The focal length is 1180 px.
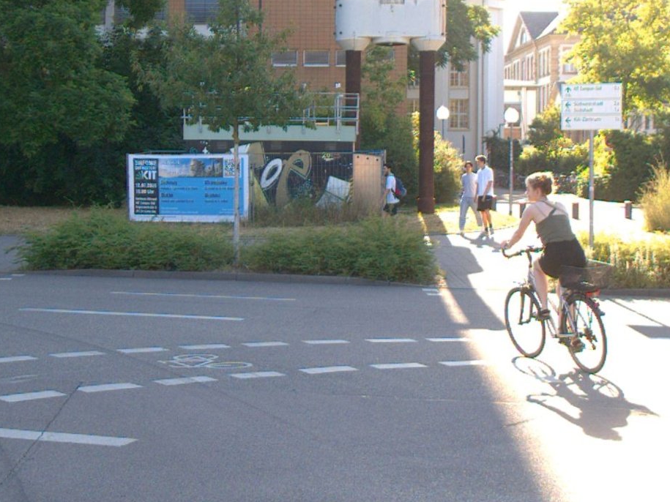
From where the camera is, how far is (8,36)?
32.5 meters

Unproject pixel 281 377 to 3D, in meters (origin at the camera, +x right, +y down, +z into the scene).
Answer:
(-0.46, 1.02, 10.13)

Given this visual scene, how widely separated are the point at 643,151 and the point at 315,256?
35.5 metres

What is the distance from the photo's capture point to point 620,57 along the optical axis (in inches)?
2171

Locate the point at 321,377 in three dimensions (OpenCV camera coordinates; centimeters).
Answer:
(-12, 103, 1022)

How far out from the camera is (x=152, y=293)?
18.4 metres

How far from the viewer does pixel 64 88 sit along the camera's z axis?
33091 millimetres

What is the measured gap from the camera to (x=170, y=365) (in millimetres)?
10739

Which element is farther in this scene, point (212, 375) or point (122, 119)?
point (122, 119)

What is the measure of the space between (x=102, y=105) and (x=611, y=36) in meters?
30.1

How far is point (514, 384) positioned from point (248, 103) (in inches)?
479

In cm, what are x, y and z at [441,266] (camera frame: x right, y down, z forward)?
(204, 28, 2298)

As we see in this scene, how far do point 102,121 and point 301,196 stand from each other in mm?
6456

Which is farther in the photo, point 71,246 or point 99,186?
point 99,186

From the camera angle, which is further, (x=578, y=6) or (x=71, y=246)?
(x=578, y=6)

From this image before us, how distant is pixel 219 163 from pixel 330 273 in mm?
10658

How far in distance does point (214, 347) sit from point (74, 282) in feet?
29.4

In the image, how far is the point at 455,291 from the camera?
19.6 meters

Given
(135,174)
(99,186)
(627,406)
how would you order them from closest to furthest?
(627,406) < (135,174) < (99,186)

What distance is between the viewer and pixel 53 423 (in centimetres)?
805

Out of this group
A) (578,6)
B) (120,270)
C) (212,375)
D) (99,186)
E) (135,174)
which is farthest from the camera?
(578,6)

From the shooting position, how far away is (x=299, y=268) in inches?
855

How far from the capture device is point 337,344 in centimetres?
1249
